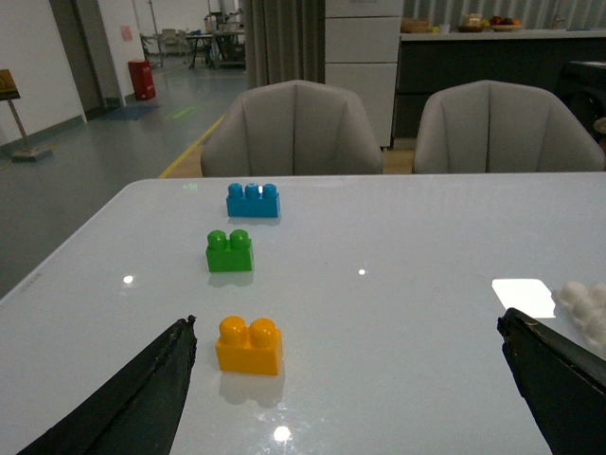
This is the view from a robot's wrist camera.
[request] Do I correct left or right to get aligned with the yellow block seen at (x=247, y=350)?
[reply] left
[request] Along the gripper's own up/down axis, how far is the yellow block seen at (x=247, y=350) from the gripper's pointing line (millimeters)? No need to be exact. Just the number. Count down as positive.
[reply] 221
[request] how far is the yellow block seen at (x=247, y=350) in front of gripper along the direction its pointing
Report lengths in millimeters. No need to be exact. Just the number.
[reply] 191
